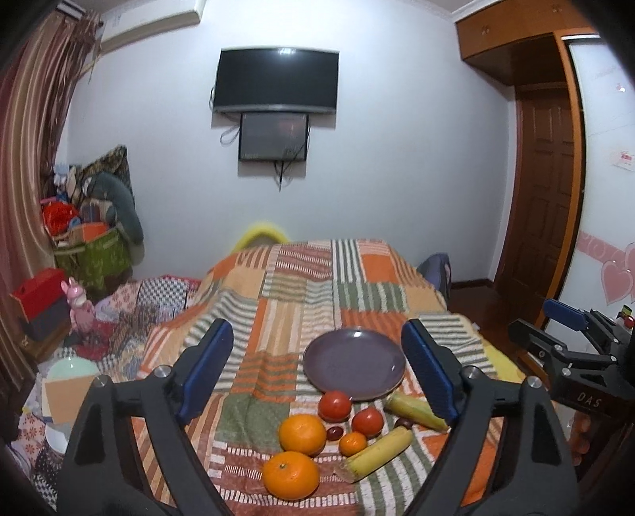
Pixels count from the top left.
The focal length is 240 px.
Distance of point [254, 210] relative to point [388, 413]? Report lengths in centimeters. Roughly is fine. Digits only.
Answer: 135
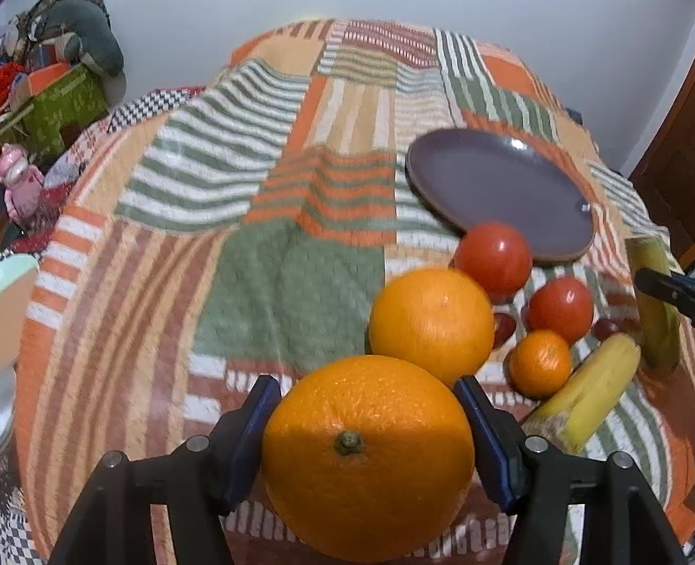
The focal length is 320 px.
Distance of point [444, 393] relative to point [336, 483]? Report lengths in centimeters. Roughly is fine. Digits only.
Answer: 4
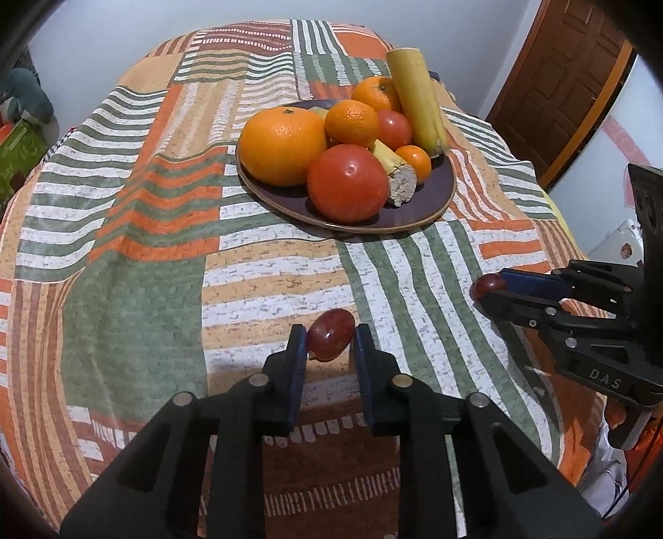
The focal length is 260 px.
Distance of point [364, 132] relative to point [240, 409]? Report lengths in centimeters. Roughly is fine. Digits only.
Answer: 16
